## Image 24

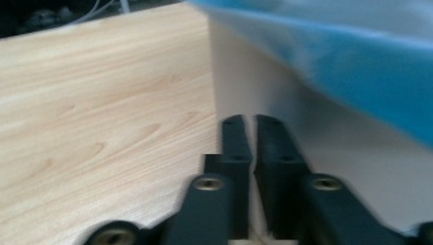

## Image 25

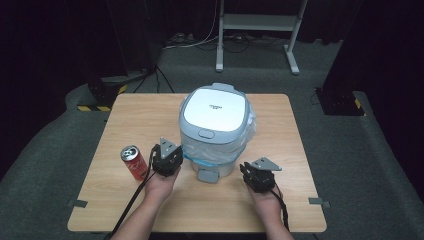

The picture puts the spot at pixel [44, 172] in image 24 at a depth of 22.7 centimetres.
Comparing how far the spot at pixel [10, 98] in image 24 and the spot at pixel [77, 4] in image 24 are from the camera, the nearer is the spot at pixel [10, 98] in image 24.
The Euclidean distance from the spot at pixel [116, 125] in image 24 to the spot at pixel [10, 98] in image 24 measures 12.3 centimetres.
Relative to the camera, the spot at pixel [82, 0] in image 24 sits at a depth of 168.8 centimetres.
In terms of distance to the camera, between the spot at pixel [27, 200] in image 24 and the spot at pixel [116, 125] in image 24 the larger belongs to the spot at pixel [116, 125] in image 24.
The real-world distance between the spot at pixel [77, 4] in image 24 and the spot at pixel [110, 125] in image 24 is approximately 176.7 centimetres.
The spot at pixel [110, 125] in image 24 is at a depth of 26.2 centimetres.
